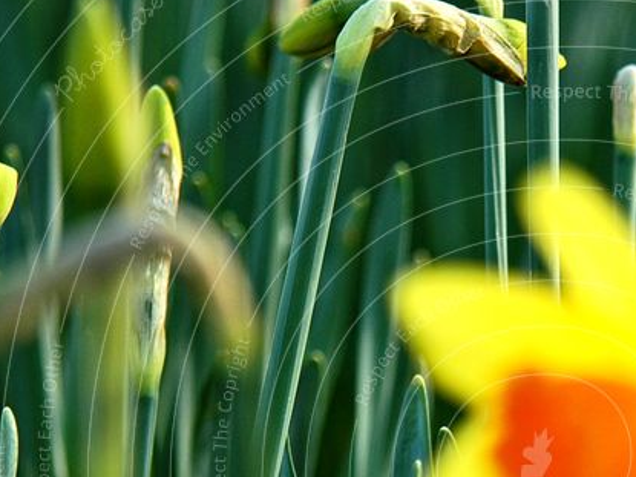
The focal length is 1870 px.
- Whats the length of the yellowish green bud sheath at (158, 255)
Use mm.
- The estimated length of the yellowish green bud sheath at (158, 255) is 43 millimetres.
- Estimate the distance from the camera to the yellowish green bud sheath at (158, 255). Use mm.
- Measured from the camera, the yellowish green bud sheath at (158, 255) is 262 millimetres away.
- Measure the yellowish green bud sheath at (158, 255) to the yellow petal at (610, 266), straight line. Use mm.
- The yellowish green bud sheath at (158, 255) and the yellow petal at (610, 266) are 63 millimetres apart.
